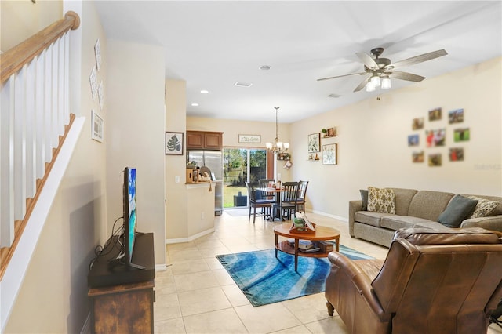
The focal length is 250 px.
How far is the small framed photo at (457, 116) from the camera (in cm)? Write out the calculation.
Opposite edges: (447, 116), (464, 116)
True size ≈ 25.8 cm
Size in the image = 464 - 447 = 17 px
Depth = focal length * true size / size in the image = 250 * 25.8 / 17 = 379.4 cm
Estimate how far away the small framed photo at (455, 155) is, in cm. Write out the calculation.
Opposite edges: (448, 154), (464, 154)
True size ≈ 25.1 cm
Size in the image = 464 - 448 = 16 px
Depth = focal length * true size / size in the image = 250 * 25.1 / 16 = 392.2 cm
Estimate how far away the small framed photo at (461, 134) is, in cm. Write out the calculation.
Opposite edges: (453, 135), (470, 135)
True size ≈ 26.2 cm
Size in the image = 470 - 453 = 17 px
Depth = focal length * true size / size in the image = 250 * 26.2 / 17 = 385.3 cm
